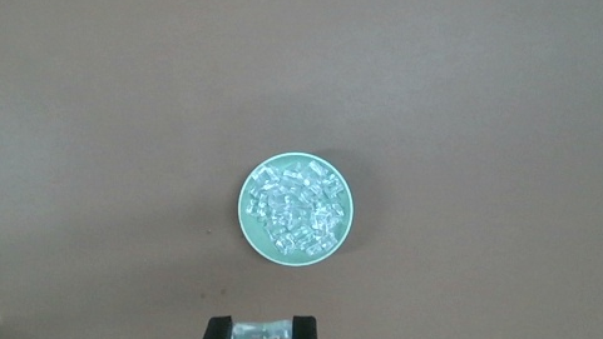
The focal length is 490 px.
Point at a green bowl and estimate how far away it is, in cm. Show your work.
Pixel: (296, 209)
Edge pixels: (238, 208), (352, 208)
Apparent size = 352 - 238 = 114 px
Real size ≈ 13.4 cm
Distance = focal length · real size / apparent size = 490 · 13.4 / 114 = 57.6 cm
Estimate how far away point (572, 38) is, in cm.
58.9
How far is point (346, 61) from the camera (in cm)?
60.3
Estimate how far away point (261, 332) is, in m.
0.162
